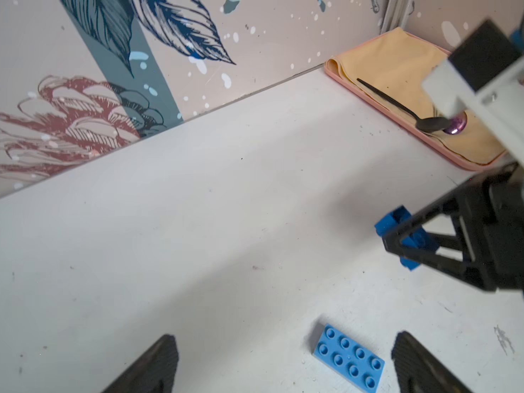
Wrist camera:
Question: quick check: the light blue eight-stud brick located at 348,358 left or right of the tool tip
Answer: right

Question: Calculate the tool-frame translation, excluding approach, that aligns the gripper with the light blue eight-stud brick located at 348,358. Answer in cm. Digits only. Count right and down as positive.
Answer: (6, 14)

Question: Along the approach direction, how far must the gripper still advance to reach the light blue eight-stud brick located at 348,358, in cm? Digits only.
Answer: 8

